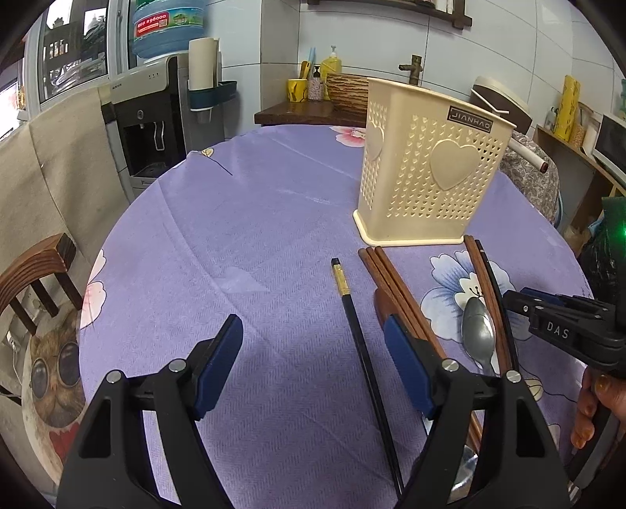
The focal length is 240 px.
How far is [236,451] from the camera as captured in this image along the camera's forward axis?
0.331ft

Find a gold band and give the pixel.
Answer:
(341, 280)

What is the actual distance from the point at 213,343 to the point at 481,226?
33.7cm

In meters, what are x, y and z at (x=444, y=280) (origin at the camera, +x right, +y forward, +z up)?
(0.125, 0.205, -0.026)

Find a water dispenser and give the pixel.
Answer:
[153,118]

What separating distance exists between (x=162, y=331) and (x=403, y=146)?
23.4 cm

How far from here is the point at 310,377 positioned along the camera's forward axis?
14.1 centimetres

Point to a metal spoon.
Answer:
[478, 333]

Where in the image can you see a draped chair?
(40, 258)

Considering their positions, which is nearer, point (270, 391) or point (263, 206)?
point (270, 391)

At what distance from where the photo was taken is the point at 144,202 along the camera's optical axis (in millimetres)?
278

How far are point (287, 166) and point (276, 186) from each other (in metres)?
0.064

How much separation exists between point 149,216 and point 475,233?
0.422 meters

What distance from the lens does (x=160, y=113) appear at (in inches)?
20.37

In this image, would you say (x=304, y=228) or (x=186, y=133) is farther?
(x=186, y=133)

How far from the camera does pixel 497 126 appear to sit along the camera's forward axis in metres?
0.143

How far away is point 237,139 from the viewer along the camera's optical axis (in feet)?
1.426

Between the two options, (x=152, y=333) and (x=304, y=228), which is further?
(x=304, y=228)

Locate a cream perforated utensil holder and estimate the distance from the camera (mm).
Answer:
[427,172], 180 mm

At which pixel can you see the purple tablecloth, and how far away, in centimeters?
(254, 235), 23.7 centimeters

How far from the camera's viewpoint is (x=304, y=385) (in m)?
0.137

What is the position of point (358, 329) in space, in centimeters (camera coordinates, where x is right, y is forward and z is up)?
(3.3, 16.5, -5.4)

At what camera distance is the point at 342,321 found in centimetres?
17.3
